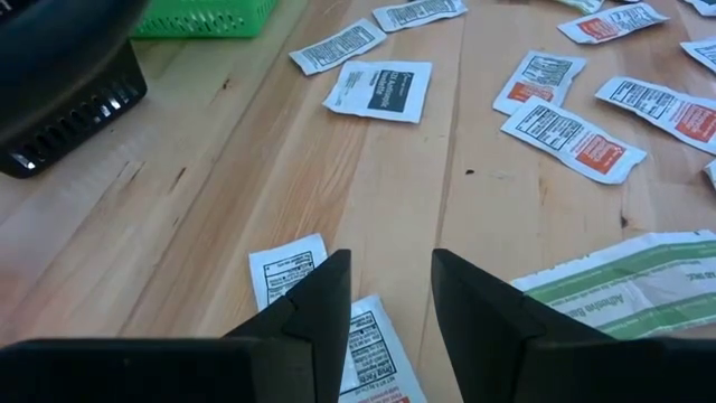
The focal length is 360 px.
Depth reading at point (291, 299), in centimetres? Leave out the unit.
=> 7.2
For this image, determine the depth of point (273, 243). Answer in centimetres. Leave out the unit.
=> 16.5
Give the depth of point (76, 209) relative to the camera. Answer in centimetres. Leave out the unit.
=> 18.9
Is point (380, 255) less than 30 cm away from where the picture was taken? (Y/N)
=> Y.
